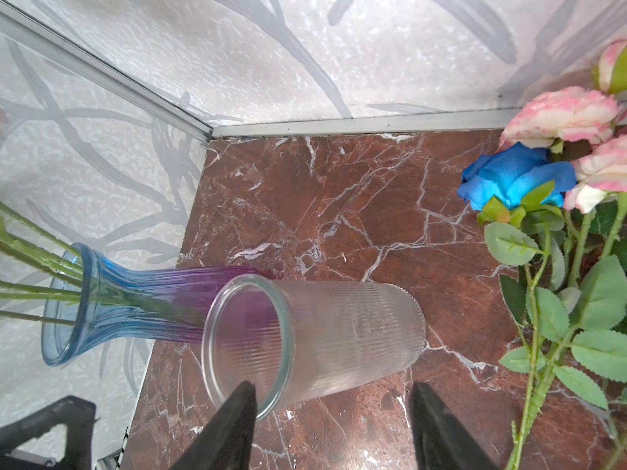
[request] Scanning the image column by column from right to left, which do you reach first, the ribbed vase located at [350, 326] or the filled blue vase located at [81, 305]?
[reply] the ribbed vase
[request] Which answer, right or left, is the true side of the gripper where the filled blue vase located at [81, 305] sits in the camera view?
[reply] left
